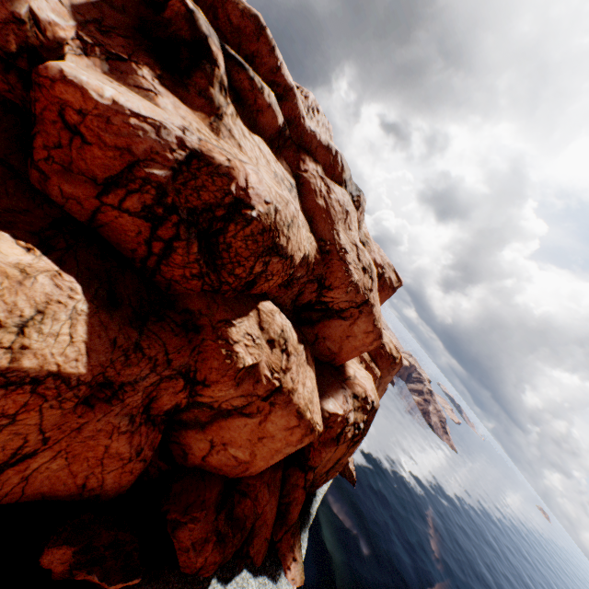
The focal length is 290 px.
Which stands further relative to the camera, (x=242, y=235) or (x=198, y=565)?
(x=198, y=565)

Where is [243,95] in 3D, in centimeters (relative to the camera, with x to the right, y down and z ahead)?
(-426, -1661, 2455)

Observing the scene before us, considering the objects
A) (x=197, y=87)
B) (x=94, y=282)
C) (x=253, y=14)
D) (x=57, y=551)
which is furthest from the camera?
(x=253, y=14)

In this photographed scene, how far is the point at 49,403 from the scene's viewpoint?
502 inches

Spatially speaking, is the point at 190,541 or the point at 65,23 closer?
the point at 65,23

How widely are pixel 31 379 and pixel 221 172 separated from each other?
13718 millimetres

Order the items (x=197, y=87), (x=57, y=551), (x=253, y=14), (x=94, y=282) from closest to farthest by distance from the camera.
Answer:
(x=94, y=282) → (x=57, y=551) → (x=197, y=87) → (x=253, y=14)

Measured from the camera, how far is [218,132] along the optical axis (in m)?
21.0

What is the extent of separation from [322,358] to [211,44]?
32.0m

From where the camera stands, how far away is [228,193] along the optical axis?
1772cm

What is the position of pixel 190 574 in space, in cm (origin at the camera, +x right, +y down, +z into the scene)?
(-764, 2067, 2172)

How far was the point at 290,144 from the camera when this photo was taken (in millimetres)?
29344

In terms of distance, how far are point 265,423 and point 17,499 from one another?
15197 mm

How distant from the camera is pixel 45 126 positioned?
48.1ft

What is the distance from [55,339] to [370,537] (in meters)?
53.3

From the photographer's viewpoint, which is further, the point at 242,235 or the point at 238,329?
the point at 238,329

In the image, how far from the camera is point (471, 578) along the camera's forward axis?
6397cm

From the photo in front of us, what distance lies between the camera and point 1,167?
1404cm

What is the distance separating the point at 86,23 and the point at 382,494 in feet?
242

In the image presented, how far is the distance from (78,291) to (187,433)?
605 inches

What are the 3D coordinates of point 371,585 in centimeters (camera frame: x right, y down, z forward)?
(1013, 3839, 3881)

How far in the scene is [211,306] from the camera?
66.3ft

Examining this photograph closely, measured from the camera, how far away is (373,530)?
4719 cm
